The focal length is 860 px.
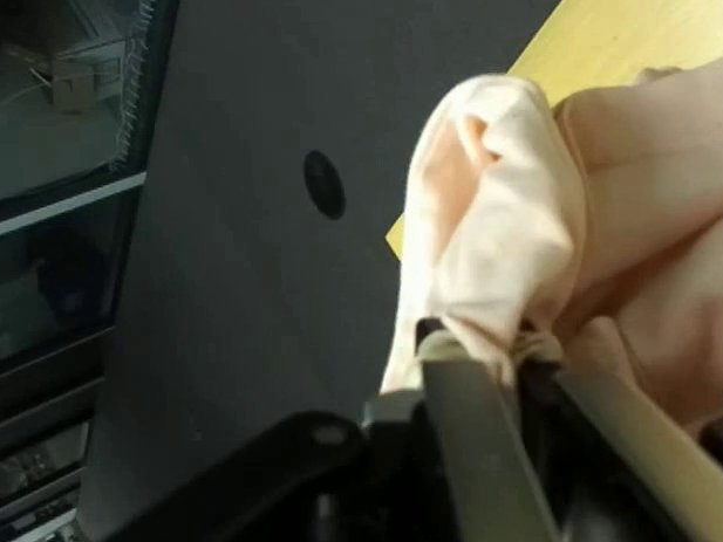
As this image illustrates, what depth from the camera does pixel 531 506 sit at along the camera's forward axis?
9.8 centimetres

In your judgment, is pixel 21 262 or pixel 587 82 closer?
pixel 587 82

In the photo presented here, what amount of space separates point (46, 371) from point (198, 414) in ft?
4.281

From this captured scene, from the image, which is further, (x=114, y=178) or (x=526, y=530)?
(x=114, y=178)

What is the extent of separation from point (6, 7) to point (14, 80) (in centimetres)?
32.0

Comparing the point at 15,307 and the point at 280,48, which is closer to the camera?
the point at 280,48

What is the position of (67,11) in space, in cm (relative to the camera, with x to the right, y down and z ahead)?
(-104.0, -92.0, 297.8)

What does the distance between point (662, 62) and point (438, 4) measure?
63.05 inches

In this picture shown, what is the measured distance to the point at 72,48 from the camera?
10.221 feet

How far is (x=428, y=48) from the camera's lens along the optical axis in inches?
76.04

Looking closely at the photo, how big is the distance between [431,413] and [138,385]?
5378 millimetres

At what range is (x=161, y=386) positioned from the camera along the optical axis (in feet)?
15.990

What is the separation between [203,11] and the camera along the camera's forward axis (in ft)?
9.095

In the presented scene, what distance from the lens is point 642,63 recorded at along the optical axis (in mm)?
333

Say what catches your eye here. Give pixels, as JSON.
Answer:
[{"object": "clothing", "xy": [694, 180]}]

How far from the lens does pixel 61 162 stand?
3533 mm

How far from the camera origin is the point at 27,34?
2976 mm

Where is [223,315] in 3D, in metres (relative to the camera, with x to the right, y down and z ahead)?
(-0.598, 0.191, 3.677)
